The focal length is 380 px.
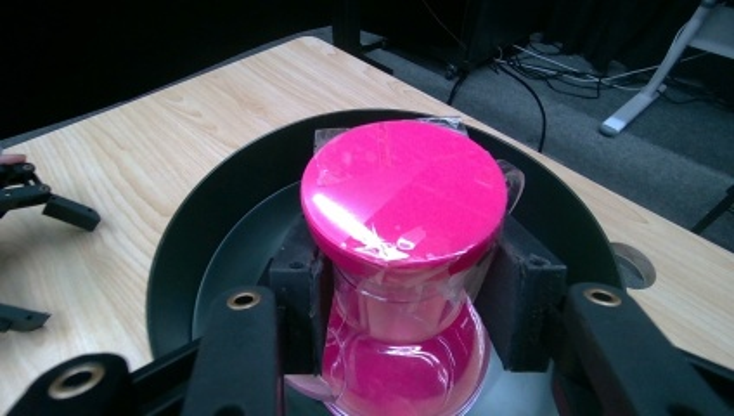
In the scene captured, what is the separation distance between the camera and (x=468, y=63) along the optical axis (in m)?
1.618

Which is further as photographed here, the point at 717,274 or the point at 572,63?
the point at 572,63

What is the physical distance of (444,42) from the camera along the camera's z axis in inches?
63.74

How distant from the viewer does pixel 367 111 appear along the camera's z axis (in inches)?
12.87

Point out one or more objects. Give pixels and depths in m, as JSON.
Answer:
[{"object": "flat pink lid", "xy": [404, 186], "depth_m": 0.079}, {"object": "pan", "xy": [215, 200], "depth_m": 0.282}]

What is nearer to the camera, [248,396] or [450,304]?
[248,396]

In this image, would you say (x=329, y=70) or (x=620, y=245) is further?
(x=329, y=70)

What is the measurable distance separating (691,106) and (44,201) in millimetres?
2136

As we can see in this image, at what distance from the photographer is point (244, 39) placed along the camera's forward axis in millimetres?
760

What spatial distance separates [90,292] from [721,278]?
535 mm

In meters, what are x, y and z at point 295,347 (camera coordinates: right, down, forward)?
(-0.014, 0.028, 0.076)

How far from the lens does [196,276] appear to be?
27.3 cm

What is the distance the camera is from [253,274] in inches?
11.54

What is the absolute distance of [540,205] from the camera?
0.296 metres

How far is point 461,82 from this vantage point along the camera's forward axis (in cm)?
168.2

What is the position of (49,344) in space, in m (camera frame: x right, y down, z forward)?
(-0.234, 0.101, 0.276)

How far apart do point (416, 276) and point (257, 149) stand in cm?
25.6

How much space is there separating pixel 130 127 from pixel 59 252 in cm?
18.0
